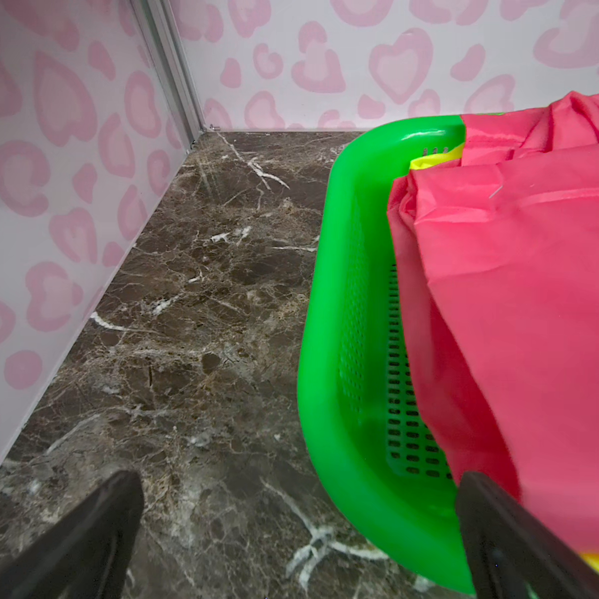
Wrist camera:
- Figure out the three-component gripper-frame offset to the fabric seen at (x=592, y=250). Measure in cm.
- Right: 14.0 centimetres, then up: 3.5 centimetres, then forward: 9.0 centimetres
